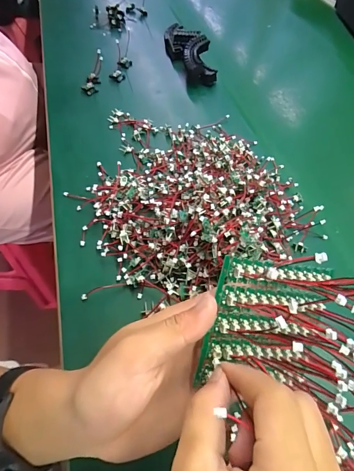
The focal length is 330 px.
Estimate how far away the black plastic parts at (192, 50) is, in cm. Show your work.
Opposite edges: (178, 24), (192, 87)
Physical size ≈ 11.9 cm
Apparent size = sqrt((192 - 178)^2 + (87 - 24)^2) = 65 px
Distance from the camera = focal length * physical size / apparent size = 330 * 11.9 / 65 = 60.4 cm
